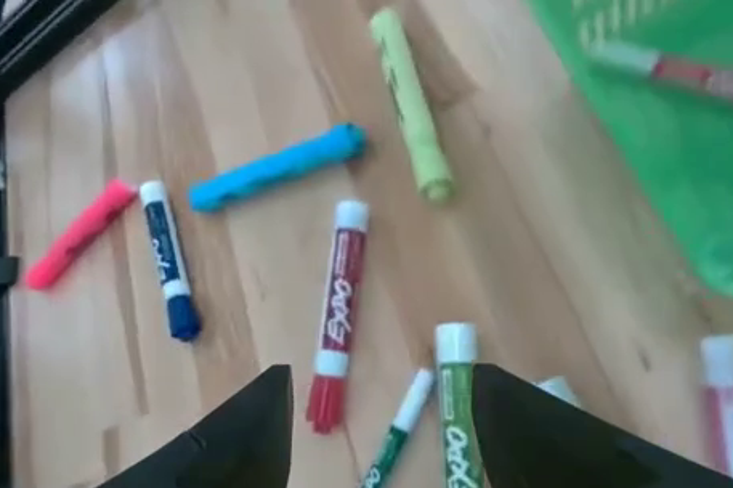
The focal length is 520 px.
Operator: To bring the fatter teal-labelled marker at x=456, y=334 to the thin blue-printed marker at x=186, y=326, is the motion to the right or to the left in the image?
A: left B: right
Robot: A
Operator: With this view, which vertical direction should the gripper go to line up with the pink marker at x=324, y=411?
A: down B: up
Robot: A
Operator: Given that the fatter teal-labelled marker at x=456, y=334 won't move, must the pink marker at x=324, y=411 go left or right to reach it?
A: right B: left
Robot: A
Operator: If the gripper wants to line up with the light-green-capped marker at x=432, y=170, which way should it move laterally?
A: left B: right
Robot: B
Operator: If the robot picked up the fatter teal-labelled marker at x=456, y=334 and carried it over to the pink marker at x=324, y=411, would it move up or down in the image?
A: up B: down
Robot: B
